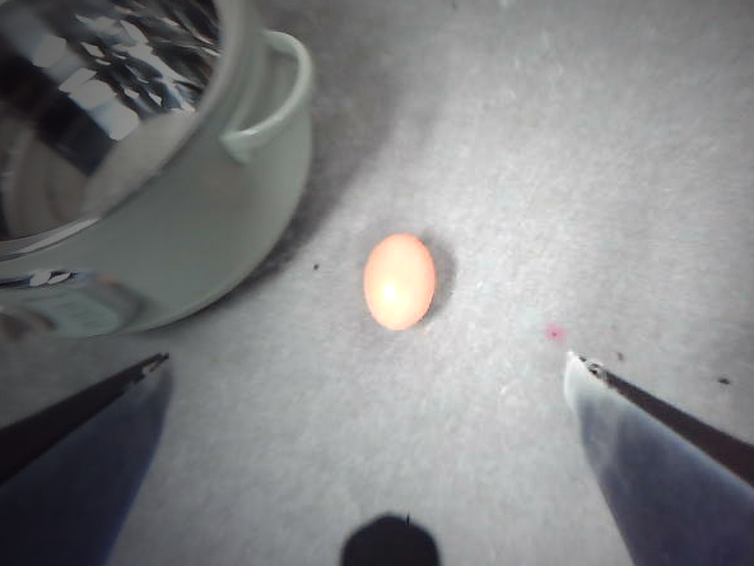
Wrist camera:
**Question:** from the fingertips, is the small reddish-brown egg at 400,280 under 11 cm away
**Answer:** no

